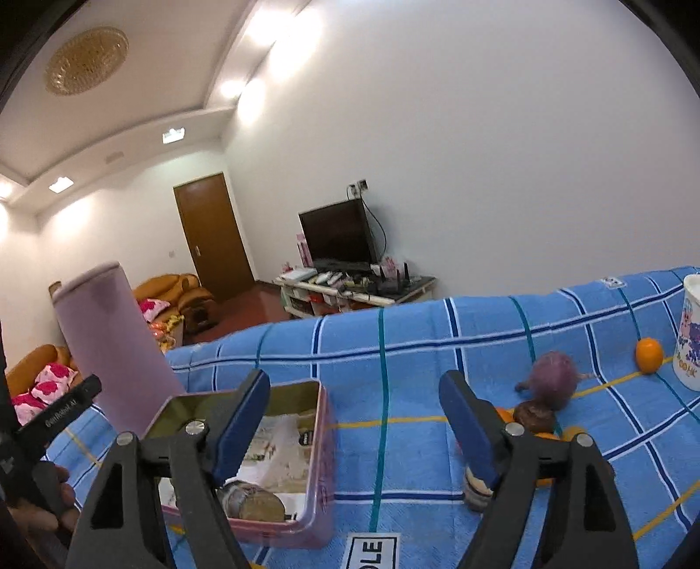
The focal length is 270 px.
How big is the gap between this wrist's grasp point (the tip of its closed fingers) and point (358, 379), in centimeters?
15.4

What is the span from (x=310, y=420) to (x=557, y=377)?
237 millimetres

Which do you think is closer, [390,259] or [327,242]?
[390,259]

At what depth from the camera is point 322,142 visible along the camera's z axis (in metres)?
1.813

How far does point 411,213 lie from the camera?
1.496 m

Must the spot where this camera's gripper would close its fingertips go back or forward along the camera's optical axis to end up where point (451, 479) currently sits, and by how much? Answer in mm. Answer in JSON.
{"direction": "forward", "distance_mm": 29}

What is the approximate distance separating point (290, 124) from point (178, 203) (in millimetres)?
2538

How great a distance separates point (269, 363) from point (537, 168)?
121.3cm

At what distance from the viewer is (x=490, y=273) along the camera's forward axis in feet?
4.105

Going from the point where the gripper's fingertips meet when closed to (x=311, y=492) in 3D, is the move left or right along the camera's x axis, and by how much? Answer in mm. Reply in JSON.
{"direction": "left", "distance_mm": 28}

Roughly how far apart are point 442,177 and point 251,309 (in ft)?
9.321

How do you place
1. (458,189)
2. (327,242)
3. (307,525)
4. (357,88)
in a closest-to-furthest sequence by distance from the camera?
(307,525) → (458,189) → (357,88) → (327,242)

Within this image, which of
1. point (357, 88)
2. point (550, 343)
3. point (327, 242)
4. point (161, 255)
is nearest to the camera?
point (550, 343)

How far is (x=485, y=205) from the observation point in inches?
44.26

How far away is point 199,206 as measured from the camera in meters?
3.569

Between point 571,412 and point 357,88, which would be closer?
point 571,412

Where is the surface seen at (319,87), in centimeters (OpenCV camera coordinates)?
(-25.5, -161.5, 154.7)

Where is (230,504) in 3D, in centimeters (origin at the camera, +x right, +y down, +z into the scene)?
(-8.5, 14.0, 13.2)

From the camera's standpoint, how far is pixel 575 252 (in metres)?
0.850

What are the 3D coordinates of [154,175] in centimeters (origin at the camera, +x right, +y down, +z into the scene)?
(-311.6, -197.0, 300.3)

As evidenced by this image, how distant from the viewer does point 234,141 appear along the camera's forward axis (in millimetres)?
3121

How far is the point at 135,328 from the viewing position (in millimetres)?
257

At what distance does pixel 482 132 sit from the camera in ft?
3.130

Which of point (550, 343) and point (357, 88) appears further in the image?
point (357, 88)

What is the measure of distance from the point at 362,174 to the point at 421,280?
807 mm

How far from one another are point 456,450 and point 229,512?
0.179 metres

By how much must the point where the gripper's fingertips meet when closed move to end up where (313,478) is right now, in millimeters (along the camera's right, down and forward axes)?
(-27, 80, 20)
